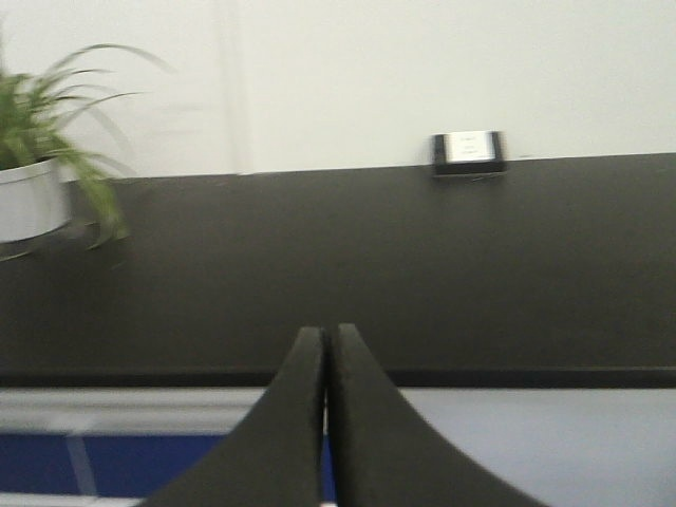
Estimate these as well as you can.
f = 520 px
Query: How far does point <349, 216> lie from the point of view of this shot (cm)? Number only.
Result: 89.1
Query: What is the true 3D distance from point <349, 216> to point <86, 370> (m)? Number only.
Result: 0.481
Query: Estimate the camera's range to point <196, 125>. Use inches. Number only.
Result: 47.4
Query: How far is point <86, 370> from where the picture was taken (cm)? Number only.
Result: 54.5
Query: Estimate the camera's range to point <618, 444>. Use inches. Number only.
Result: 20.5
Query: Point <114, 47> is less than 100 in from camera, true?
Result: Yes.
